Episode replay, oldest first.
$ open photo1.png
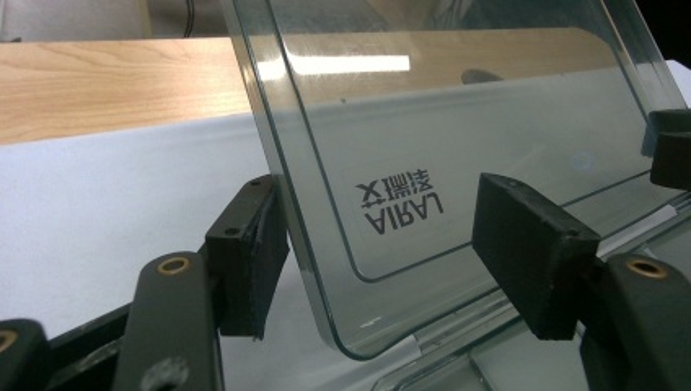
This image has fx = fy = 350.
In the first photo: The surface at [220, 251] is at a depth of 2.6in.
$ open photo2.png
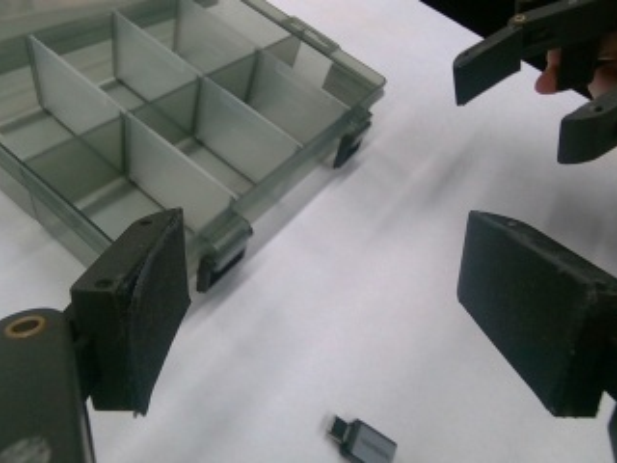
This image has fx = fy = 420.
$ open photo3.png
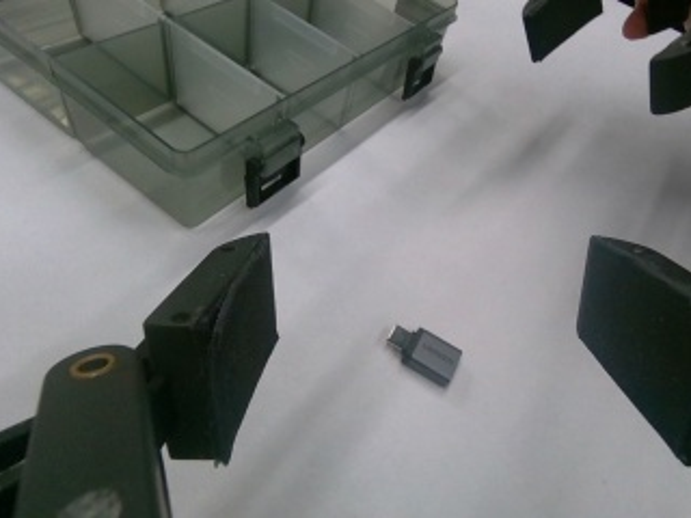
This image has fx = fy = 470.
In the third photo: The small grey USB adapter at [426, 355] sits 6.4in from the camera.
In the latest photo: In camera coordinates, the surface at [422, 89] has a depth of 10.7in.
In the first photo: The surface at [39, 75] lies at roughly 7.0in from the camera.
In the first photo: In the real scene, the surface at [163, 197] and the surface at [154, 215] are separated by 0.3in, point to point.
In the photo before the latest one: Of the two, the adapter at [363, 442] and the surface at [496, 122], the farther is the surface at [496, 122].
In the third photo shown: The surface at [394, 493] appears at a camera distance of 5.6in.
